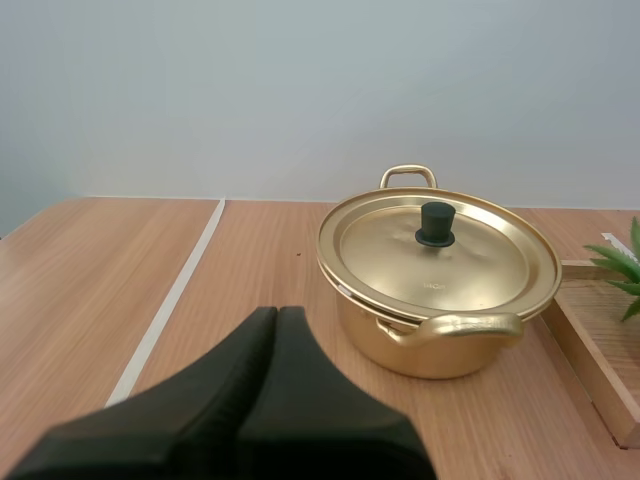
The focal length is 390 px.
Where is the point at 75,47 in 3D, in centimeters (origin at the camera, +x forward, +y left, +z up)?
(40.0, 26.2, 19.9)

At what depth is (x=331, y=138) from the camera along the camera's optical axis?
1.476ft

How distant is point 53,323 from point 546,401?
373 millimetres

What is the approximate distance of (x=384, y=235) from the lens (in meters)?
0.293

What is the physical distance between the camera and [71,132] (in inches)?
17.82

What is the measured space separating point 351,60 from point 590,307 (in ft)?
1.054

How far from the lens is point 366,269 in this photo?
263 mm

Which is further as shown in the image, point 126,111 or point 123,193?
point 123,193

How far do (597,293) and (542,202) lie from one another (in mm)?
179

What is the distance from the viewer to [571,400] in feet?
0.844

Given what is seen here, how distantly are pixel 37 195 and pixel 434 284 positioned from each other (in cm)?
52.0

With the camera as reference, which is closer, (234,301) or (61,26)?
(234,301)

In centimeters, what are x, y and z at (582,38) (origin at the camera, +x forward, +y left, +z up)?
(38.3, -25.4, 20.0)

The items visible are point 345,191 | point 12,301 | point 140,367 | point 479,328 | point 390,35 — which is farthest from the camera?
point 345,191

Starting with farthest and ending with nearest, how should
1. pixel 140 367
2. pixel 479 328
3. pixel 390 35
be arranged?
pixel 390 35
pixel 140 367
pixel 479 328

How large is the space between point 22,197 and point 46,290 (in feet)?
0.785

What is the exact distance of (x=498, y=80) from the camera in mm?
408

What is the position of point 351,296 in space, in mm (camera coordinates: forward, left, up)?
(241, -15, -36)

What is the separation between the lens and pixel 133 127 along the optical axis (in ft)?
1.470

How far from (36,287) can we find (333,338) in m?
0.274

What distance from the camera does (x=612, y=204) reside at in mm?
484

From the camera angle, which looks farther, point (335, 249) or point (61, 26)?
point (61, 26)

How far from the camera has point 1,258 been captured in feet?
1.264
